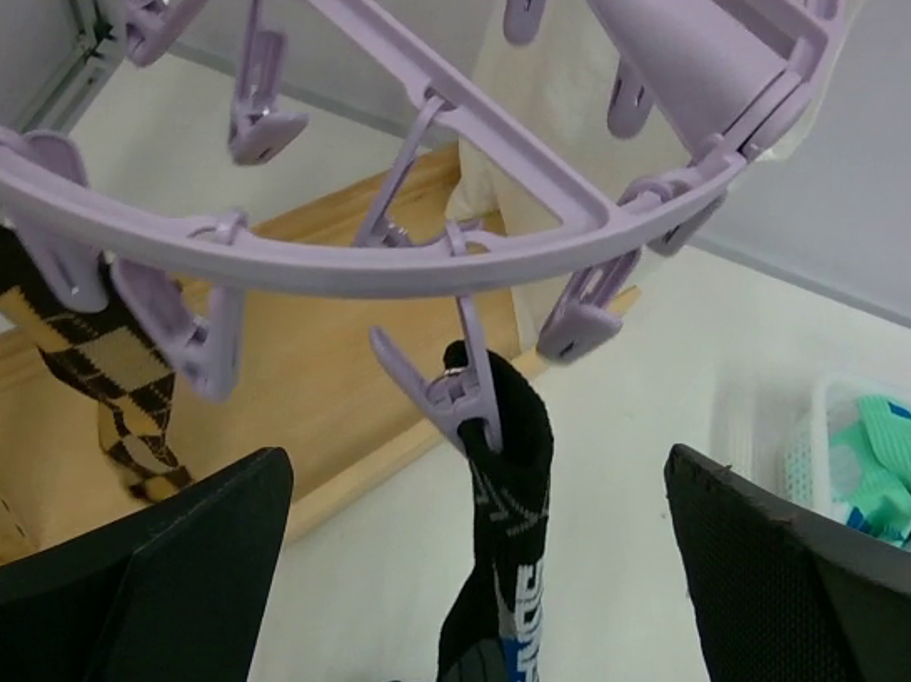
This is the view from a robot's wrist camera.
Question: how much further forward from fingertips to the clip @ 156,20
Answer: Around 6.3 inches

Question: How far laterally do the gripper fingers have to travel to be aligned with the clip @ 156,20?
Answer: Left 4.4 inches

